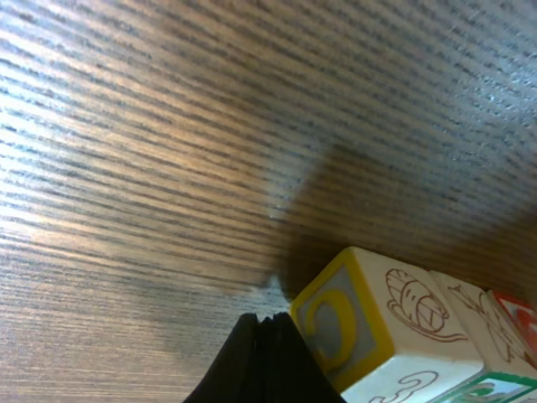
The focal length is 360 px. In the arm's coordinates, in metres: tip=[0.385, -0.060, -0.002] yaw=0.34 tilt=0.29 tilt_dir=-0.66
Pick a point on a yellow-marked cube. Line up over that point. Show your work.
Yellow-marked cube: at (388, 341)
Where the gripper would land: (260, 295)
Offset right in the image ≈ 0.023 m
Offset up in the image ≈ 0.018 m (as if seen from straight overhead; perspective puts the point's pixel below the landing spot)
Image right, in the arm's axes = (cos(yaw), sin(yaw)) = (cos(0.34), sin(0.34)) = (0.943, 0.333)
Image up, in the arm's axes = (-sin(yaw), cos(yaw)) = (-0.333, 0.943)
Move = offset right × image right + offset up × image up = 0.023 × (0.943, 0.333) + 0.018 × (-0.333, 0.943) = (0.016, 0.025) m
New position = tip + move = (0.385, -0.060) + (0.016, 0.025) = (0.401, -0.035) m
Distance to move = √(0.016² + 0.025²) = 0.030 m
Already lined up (within 0.02 m)? 0.030 ≥ 0.02, so no
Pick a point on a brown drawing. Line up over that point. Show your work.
Brown drawing: at (416, 307)
Where the gripper would land: (260, 295)
Offset right in the image ≈ 0.036 m
Offset up in the image ≈ 0.013 m (as if seen from straight overhead; perspective puts the point's pixel below the landing spot)
Image right, in the arm's axes = (cos(yaw), sin(yaw)) = (cos(0.34), sin(0.34)) = (0.943, 0.333)
Image up, in the arm's axes = (-sin(yaw), cos(yaw)) = (-0.333, 0.943)
Move = offset right × image right + offset up × image up = 0.036 × (0.943, 0.333) + 0.013 × (-0.333, 0.943) = (0.030, 0.024) m
New position = tip + move = (0.385, -0.060) + (0.030, 0.024) = (0.415, -0.036) m
Distance to move = √(0.030² + 0.024²) = 0.038 m
Already lined up (within 0.02 m)? 0.038 ≥ 0.02, so no
